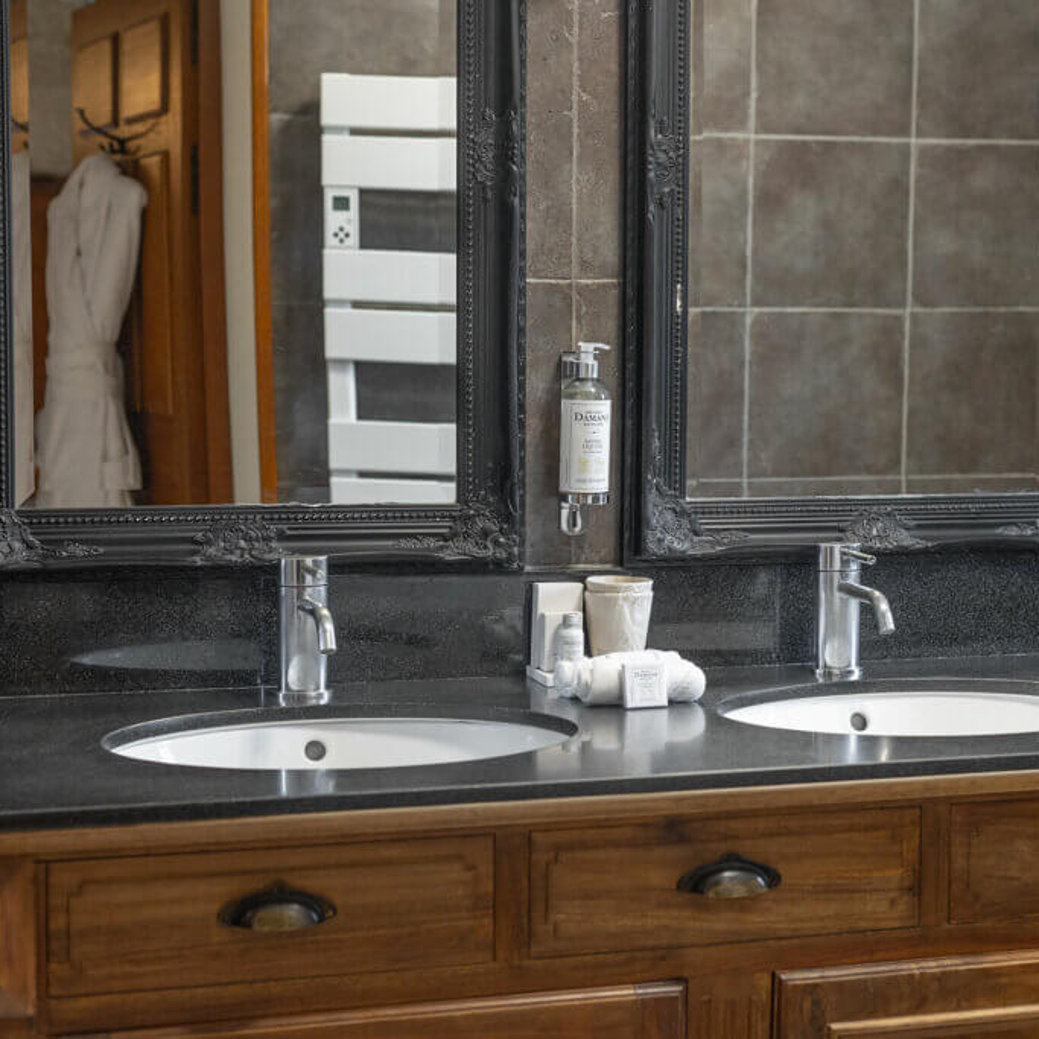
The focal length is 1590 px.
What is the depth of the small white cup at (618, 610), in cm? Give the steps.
Edges: (618, 574), (618, 652)
True size: about 9.8 cm
Size in pixels = 652 - 574 = 78 px
Depth = focal length * true size / size in pixels = 1590 * 9.8 / 78 = 199.8 cm
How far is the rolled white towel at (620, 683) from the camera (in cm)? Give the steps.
Edges: (554, 687), (704, 673)
True size: about 17.8 cm
Size in pixels = sqrt((704 - 554)^2 + (687 - 673)^2) = 151 px
Depth = focal length * true size / size in pixels = 1590 * 17.8 / 151 = 187.4 cm
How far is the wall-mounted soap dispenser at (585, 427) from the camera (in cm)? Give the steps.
Edges: (584, 341), (582, 534)
True size: about 24.2 cm
Size in pixels = sqrt((584 - 582)^2 + (534 - 341)^2) = 193 px
Depth = focal length * true size / size in pixels = 1590 * 24.2 / 193 = 199.4 cm
